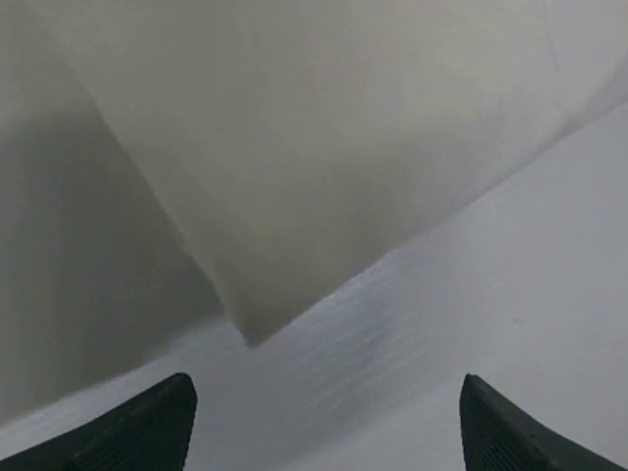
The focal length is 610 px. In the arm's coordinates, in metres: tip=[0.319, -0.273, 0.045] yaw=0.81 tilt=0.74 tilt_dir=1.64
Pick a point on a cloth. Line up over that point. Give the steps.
Cloth: pixel (310, 100)
Where the gripper would land: (269, 342)
Gap right in the image: about 0.009 m
Gap up in the image: about 0.066 m
Image right, in the arm's axes = (cos(yaw), sin(yaw)) = (cos(0.81), sin(0.81)) = (0.689, 0.724)
Image up, in the arm's axes = (-sin(yaw), cos(yaw)) = (-0.724, 0.689)
Move = gap right * image right + gap up * image up = 0.009 * (0.689, 0.724) + 0.066 * (-0.724, 0.689) = (-0.042, 0.052) m
New position = tip + move = (0.319, -0.273) + (-0.042, 0.052) = (0.277, -0.221) m
Distance to move = sqrt((-0.042)^2 + 0.052^2) = 0.067 m
Lined up already (within 0.02 m)? 0.067 >= 0.02, so no
